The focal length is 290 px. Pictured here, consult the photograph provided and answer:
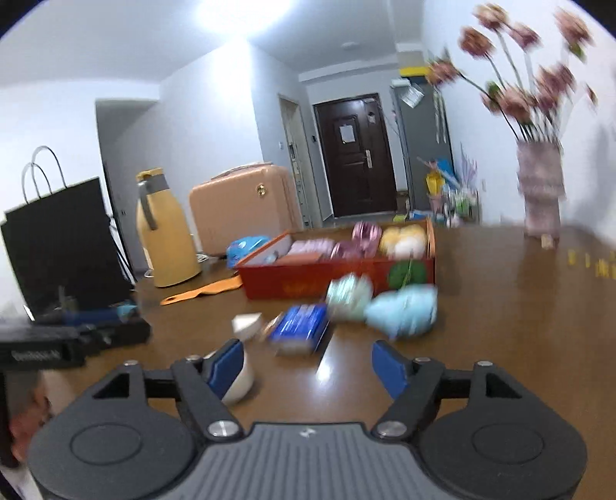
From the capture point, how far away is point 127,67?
202.2cm

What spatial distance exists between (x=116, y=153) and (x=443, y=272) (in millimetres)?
4631

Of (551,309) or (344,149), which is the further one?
(344,149)

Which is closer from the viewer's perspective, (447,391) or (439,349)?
(447,391)

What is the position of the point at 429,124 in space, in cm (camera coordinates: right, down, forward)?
(127.5, -162.6, 252.3)

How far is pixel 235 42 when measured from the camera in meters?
2.293

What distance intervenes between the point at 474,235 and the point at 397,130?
427.8cm

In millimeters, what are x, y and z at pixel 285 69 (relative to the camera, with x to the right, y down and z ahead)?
(-348, -3080, 3398)

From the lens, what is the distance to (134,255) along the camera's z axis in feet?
12.838

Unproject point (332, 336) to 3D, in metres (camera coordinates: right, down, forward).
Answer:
(0.029, 0.073, 0.350)

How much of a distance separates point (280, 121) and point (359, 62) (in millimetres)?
1882

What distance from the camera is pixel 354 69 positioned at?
143.65 inches

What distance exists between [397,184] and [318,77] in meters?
2.251

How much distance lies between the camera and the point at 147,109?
9.484 feet

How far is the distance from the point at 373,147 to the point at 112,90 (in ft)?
12.982

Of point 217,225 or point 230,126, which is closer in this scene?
point 217,225

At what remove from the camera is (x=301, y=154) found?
3.971 m

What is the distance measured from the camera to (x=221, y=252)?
81.8 centimetres

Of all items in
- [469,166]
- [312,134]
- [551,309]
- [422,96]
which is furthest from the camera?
[312,134]

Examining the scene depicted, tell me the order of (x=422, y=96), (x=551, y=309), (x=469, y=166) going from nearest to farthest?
(x=551, y=309), (x=469, y=166), (x=422, y=96)

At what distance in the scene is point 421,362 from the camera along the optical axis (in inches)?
3.71

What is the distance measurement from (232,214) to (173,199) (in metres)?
0.171

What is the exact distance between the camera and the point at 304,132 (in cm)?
399.9
